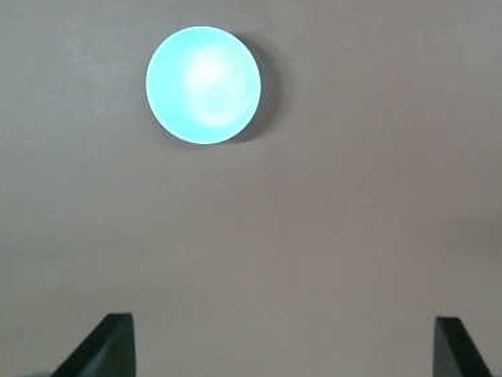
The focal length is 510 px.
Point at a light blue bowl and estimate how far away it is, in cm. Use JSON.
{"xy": [204, 77], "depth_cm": 56.0}
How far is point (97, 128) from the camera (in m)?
0.582
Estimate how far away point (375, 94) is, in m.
0.558
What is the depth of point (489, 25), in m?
0.541
